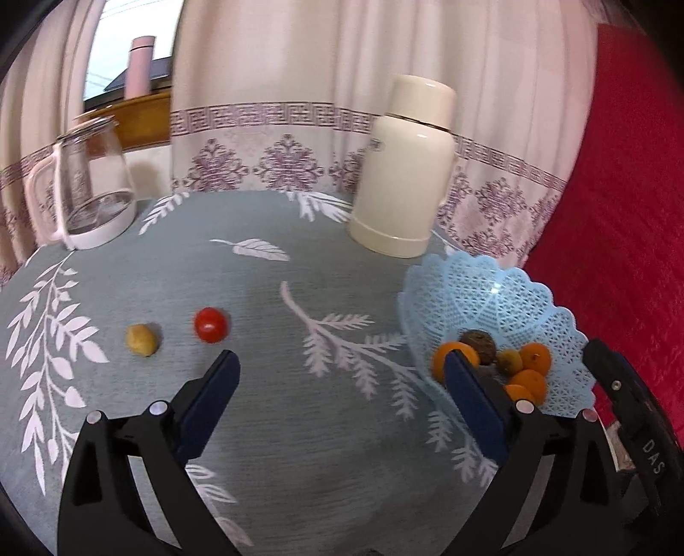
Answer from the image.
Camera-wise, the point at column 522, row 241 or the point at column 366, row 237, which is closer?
the point at column 366, row 237
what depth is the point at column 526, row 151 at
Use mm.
566 mm
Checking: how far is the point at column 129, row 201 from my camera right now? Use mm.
320 mm
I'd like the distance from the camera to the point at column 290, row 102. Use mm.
417 mm
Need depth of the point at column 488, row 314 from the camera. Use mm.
263 mm
